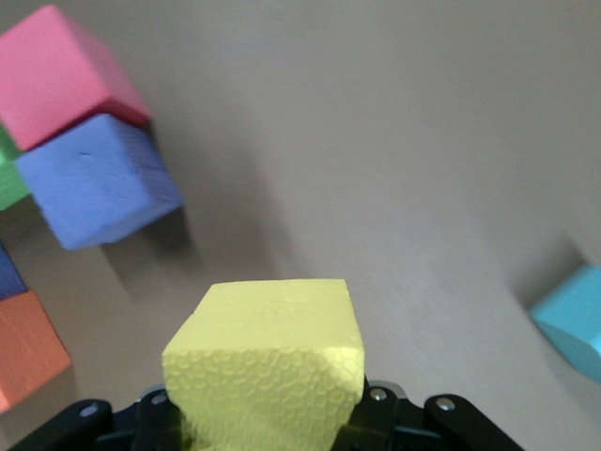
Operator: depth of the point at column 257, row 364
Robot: Close to 10.6 cm.
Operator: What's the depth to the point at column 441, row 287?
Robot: 27.0 cm, roughly.
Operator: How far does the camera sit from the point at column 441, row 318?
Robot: The camera is 27.2 cm from the point at column 441, row 318.
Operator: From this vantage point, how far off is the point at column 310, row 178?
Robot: I'd estimate 26.4 cm.
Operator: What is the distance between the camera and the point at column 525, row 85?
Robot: Depth: 26.1 cm.
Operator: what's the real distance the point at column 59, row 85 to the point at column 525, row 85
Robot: The distance is about 30.4 cm.
